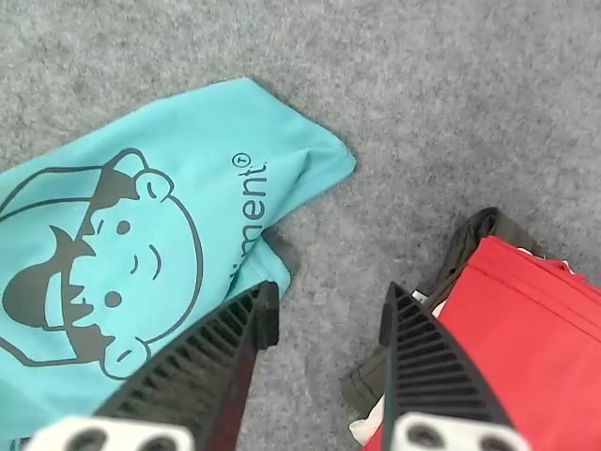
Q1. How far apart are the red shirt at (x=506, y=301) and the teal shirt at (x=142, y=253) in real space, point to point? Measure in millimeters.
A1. 218 mm

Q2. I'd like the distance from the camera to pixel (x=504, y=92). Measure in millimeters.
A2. 299 mm

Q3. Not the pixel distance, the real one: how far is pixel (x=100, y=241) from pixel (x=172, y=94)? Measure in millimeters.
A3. 105 mm

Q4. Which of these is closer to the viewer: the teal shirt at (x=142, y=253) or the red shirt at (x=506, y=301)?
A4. the red shirt

